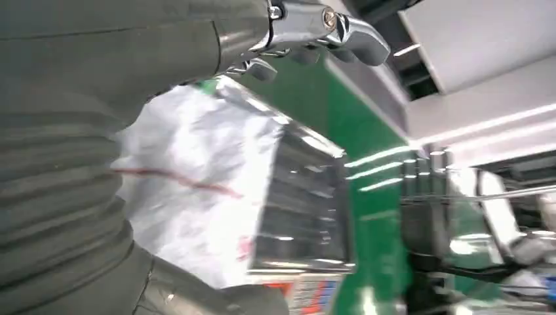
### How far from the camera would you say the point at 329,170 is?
480 mm

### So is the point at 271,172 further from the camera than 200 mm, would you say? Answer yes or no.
yes

